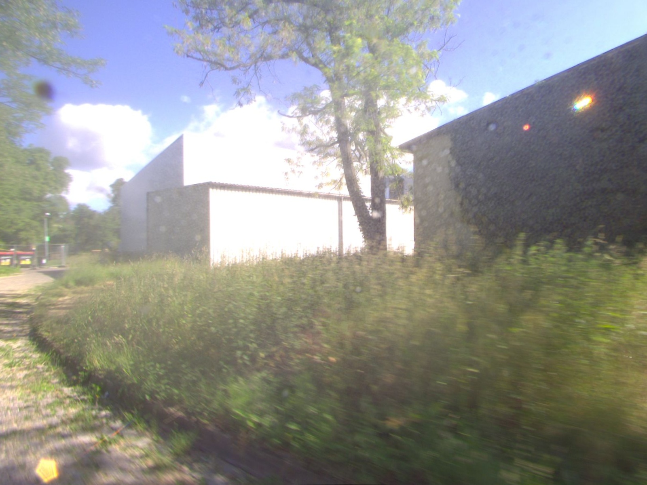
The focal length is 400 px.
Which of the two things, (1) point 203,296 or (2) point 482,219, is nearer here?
(1) point 203,296

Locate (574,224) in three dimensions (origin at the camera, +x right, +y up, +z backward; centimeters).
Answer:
(558, 40, -855)

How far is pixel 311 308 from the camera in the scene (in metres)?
4.33

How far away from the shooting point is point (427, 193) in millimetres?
12302

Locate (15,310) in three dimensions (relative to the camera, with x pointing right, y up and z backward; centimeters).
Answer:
(-820, -176, -1105)

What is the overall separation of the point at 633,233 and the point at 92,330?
32.5ft

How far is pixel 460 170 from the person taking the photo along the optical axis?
11.0 meters

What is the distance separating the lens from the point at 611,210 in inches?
313

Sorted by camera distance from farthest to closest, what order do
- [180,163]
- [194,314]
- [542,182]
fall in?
1. [180,163]
2. [542,182]
3. [194,314]

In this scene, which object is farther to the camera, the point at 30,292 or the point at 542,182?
the point at 30,292

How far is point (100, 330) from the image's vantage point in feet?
21.5

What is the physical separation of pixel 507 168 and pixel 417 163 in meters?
3.25

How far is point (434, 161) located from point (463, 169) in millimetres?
1170

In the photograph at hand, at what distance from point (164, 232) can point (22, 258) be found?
1947cm

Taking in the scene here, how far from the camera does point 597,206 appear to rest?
8123 mm

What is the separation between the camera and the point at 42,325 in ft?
26.0

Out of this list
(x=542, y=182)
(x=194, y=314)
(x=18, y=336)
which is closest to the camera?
(x=194, y=314)

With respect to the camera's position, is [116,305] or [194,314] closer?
[194,314]

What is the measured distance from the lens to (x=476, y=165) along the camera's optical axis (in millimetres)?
10649

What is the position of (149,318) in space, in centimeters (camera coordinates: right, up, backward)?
(-235, -99, -550)

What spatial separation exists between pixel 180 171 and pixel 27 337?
43.4 metres

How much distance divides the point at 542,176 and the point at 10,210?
40088mm

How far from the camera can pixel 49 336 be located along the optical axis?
7070 millimetres
